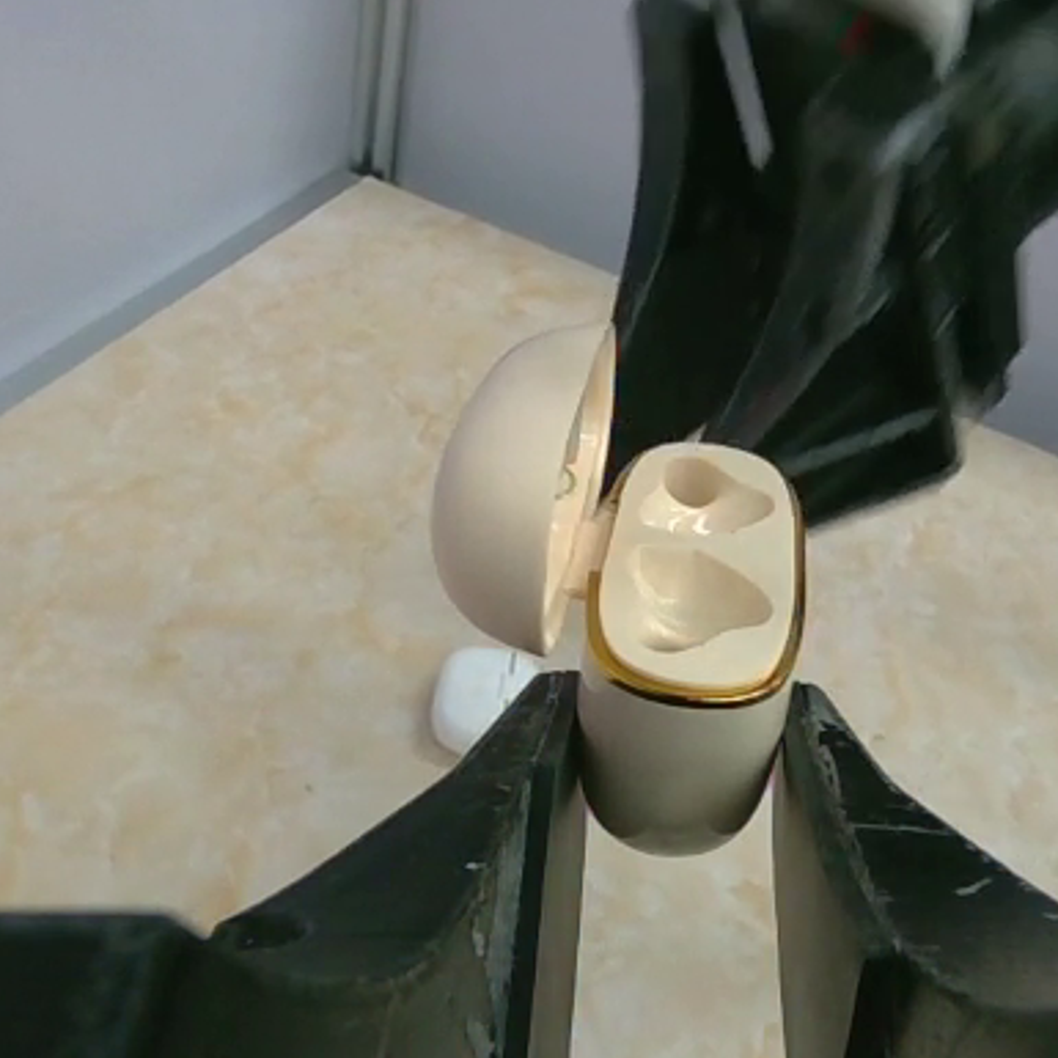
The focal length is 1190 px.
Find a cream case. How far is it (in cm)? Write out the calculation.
Position in the image: (682, 553)
Edge pixels: (500, 364), (768, 763)
Apparent size = √((768 - 500)² + (763 - 364)²) = 481 px
Physical size ≈ 5.1 cm
Distance from the camera = focal length × physical size / apparent size = 1190 × 5.1 / 481 = 12.6 cm
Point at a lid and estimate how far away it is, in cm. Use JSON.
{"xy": [520, 471], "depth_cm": 11.6}
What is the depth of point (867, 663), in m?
0.605
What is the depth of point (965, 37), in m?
0.217
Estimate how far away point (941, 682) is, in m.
0.609
